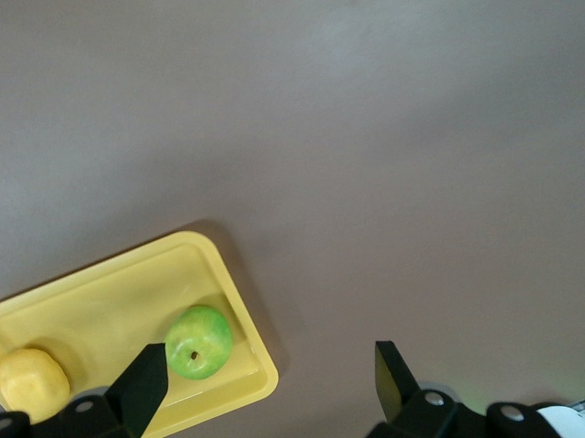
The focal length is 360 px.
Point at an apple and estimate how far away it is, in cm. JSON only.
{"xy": [199, 341], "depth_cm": 40.2}
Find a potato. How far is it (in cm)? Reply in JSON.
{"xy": [32, 382], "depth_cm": 41.4}
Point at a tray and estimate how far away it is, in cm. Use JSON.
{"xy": [110, 301], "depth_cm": 44.4}
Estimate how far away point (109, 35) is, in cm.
35.9
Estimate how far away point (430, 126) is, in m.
0.421
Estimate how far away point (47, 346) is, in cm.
44.9
